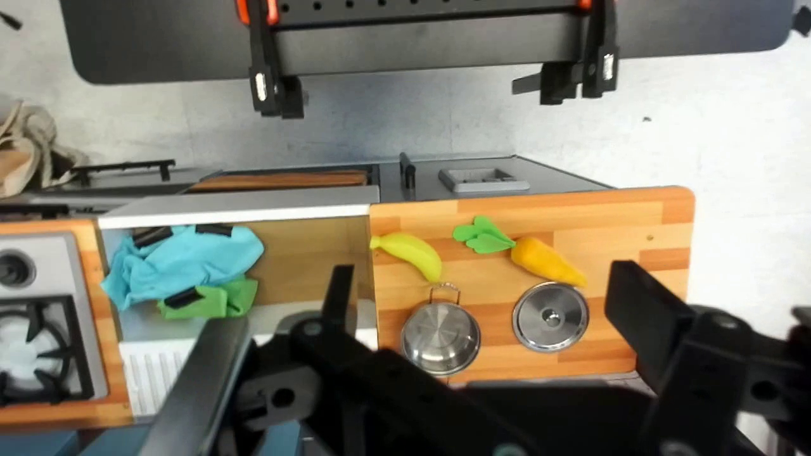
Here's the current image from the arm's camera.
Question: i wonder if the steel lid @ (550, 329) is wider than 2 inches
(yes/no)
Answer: yes

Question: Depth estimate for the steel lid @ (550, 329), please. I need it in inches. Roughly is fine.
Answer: 24 inches

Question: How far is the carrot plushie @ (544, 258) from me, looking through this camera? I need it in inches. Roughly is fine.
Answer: 22 inches

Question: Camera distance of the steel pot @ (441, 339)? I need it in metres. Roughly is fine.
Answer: 0.59 metres

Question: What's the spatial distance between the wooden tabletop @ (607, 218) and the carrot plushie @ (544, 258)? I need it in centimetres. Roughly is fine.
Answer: 10 centimetres

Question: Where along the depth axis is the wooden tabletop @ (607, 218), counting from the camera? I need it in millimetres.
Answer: 567 millimetres

